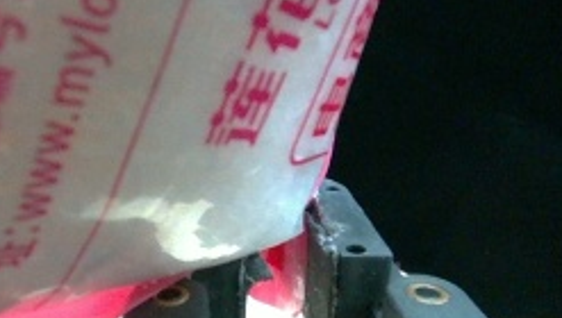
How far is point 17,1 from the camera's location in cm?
4.0

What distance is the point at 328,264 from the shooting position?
7.9cm

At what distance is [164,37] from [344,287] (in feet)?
0.158

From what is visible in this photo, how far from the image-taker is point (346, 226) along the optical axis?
88 millimetres

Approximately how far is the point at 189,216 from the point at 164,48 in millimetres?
25

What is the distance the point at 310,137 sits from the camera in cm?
7.5

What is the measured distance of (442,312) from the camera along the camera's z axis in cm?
7.1

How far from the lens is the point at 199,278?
3.02 inches

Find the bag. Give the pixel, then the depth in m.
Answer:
(30, 80), 0.044 m

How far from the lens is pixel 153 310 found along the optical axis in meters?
0.068

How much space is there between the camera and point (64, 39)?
0.044 meters

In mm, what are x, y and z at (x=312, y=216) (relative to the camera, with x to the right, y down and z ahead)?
(6, 11, 91)

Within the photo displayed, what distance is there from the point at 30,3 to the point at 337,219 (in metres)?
0.064

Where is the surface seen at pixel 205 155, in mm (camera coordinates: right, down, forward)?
(-10, 0, 62)
